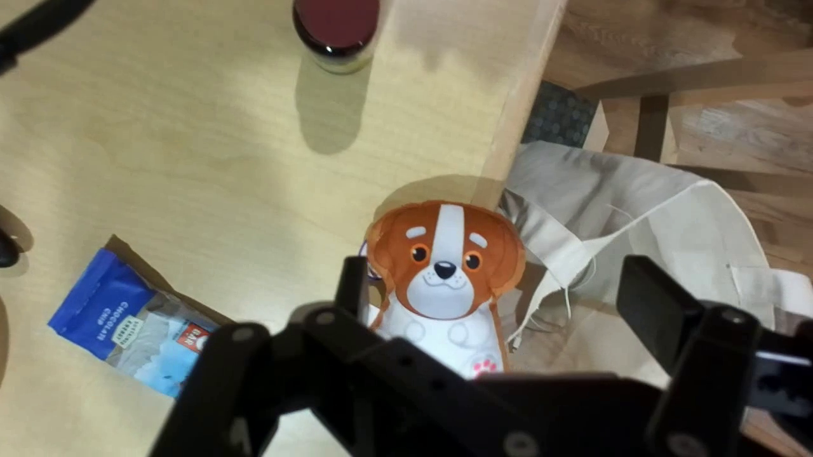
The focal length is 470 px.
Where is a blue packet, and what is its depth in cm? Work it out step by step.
Position in the image: (128, 321)
Edges: (109, 364), (159, 291)
Span in the image = √((159 − 109)² + (364 − 291)²) = 88 px
Real span ≈ 6.3 cm
Depth = focal length × real span / span in the image = 470 × 6.3 / 88 = 33.6 cm
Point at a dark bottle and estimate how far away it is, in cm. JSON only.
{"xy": [334, 23], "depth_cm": 23.5}
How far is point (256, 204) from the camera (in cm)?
33.5
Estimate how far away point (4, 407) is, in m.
0.343
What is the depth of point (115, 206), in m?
0.326
